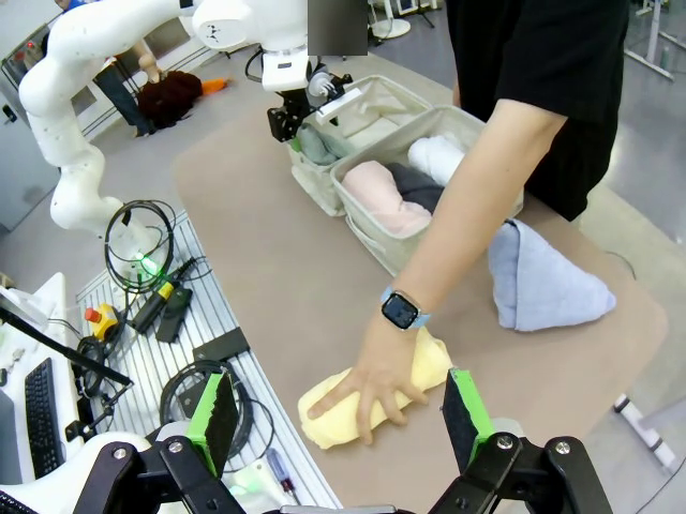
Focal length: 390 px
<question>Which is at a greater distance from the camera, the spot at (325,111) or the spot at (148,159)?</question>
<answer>the spot at (148,159)</answer>
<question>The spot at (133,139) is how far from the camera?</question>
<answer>~323.1 cm</answer>
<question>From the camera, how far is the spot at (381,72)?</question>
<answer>~264.8 cm</answer>
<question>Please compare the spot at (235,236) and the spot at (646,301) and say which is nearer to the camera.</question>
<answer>the spot at (646,301)</answer>
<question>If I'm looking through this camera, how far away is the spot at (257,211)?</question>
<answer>~85.0 cm</answer>
